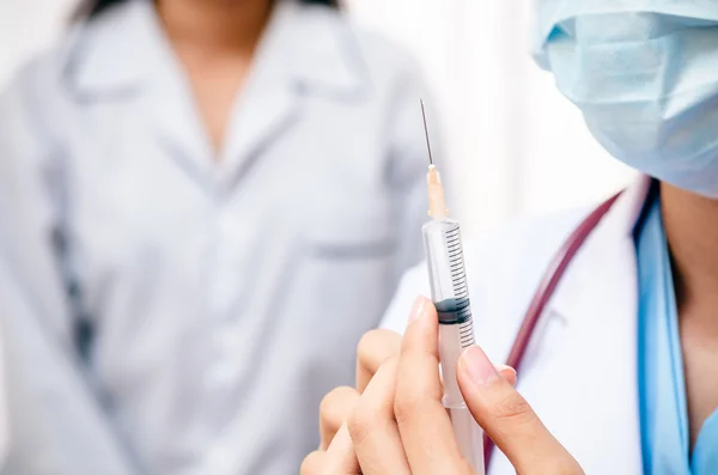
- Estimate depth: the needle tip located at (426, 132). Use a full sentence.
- Measured from the camera, the needle tip located at (426, 132) is 45.3 cm away.
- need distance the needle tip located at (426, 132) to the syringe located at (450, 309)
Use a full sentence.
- The needle tip located at (426, 132) and the syringe located at (450, 309) sit about 6.9 cm from each other.
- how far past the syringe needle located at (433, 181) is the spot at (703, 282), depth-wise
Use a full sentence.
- Seen from the camera, the spot at (703, 282) lies further off than the syringe needle located at (433, 181) by about 9.1 cm.
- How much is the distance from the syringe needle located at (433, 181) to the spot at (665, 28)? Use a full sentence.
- From the syringe needle located at (433, 181) to the spot at (665, 28) it is 11.4 cm.
